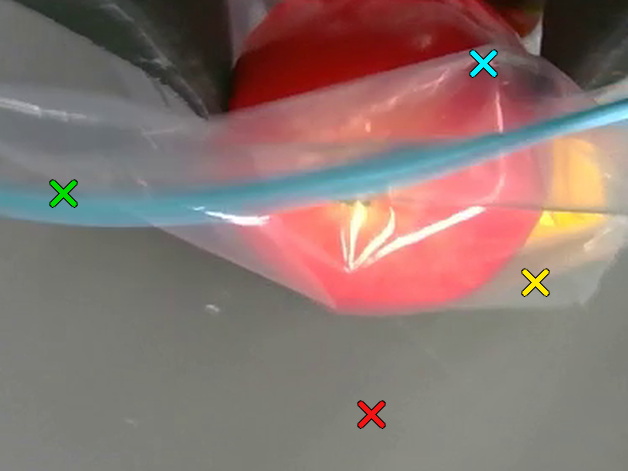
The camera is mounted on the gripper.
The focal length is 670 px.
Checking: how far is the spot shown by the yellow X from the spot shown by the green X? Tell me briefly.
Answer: About 7.0 inches.
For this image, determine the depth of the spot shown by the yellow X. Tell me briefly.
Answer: Around 10.3 inches.
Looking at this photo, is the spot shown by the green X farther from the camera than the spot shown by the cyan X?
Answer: yes
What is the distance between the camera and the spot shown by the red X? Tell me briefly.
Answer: About 9.8 inches from the camera.
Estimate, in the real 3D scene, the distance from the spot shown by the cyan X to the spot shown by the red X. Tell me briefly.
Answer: approx 6.3 inches
